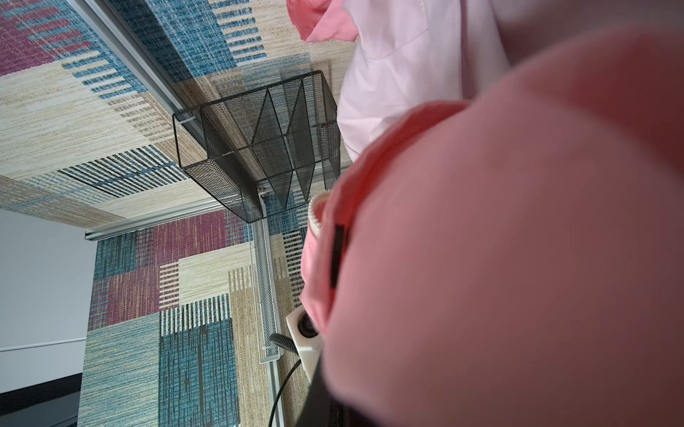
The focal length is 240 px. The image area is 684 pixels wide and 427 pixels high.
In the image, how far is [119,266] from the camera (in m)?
0.799

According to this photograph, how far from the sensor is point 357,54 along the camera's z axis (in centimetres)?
23.6

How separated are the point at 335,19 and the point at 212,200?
2.403 ft

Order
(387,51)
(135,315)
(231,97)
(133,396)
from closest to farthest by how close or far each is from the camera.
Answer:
(387,51) → (231,97) → (133,396) → (135,315)

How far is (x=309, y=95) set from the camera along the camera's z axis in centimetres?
53.6

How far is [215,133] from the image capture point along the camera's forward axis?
52.6 cm

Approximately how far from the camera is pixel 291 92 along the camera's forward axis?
515 mm

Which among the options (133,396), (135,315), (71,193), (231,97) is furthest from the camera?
(135,315)

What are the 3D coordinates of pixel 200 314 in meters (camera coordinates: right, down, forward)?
(-0.428, 0.298, 0.744)

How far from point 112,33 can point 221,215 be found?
1.912ft

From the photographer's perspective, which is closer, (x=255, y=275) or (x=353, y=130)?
(x=353, y=130)

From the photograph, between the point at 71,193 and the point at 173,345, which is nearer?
the point at 71,193

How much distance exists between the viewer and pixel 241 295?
0.759 meters

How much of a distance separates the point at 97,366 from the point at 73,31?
824mm

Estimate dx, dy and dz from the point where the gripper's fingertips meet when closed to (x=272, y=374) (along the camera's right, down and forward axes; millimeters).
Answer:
(-179, 370, 567)

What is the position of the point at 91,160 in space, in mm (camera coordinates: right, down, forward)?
(-568, -109, 552)

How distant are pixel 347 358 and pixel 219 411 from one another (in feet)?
2.700

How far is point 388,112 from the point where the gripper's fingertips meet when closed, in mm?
256

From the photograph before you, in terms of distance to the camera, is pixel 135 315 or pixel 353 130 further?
pixel 135 315

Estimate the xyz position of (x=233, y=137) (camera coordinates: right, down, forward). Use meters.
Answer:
(-0.249, -0.164, 0.571)

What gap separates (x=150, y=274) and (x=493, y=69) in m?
0.995

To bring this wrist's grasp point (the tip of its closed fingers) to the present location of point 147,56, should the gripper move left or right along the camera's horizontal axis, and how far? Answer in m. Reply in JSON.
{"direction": "left", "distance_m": 0.299}

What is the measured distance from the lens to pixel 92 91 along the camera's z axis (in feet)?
1.403

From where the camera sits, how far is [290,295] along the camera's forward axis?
0.757m

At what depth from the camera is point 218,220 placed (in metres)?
0.844

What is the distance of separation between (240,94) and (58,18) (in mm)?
243

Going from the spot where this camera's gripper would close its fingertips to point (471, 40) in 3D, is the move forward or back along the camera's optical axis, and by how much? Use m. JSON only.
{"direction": "forward", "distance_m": 0.038}
